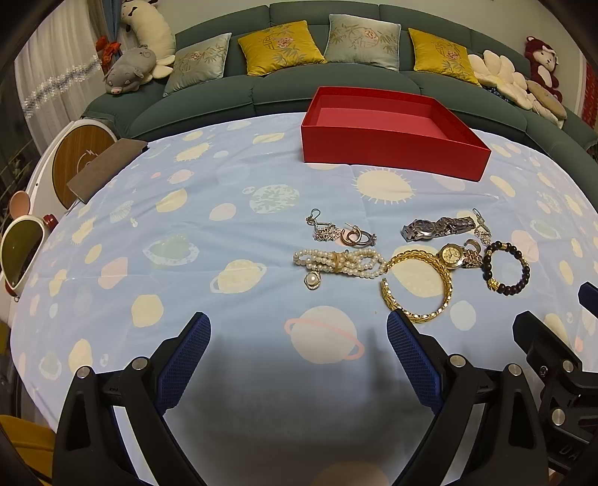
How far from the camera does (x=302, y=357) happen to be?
13.4 cm

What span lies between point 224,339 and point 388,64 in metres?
1.38

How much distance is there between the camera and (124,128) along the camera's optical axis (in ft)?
2.75

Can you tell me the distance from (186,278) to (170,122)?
102.8 centimetres

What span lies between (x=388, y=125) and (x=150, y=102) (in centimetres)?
135.8

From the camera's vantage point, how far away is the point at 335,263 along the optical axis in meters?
0.17

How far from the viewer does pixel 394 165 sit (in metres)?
0.25

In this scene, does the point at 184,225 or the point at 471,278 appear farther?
the point at 184,225

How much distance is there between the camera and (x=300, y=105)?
0.79 m

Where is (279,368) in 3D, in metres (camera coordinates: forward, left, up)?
(0.130, 0.013, -0.072)

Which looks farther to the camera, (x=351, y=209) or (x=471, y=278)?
(x=351, y=209)

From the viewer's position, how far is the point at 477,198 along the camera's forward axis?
0.21 metres

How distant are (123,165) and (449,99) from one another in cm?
116.3

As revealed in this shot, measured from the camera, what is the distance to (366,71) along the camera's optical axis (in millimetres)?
773

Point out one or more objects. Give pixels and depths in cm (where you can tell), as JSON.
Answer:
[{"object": "gold bangle", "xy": [417, 286]}, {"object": "silver watch", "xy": [435, 228], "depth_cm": 18.4}, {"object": "desk", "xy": [187, 224], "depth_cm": 22.3}, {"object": "gold watch", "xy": [456, 256], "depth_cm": 15.7}, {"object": "dark bead bracelet", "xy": [506, 267]}, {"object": "pearl bracelet", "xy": [340, 262]}]

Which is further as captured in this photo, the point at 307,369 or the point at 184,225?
the point at 184,225

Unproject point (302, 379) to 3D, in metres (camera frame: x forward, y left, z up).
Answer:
(0.125, -0.001, -0.077)

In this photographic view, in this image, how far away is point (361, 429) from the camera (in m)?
0.10
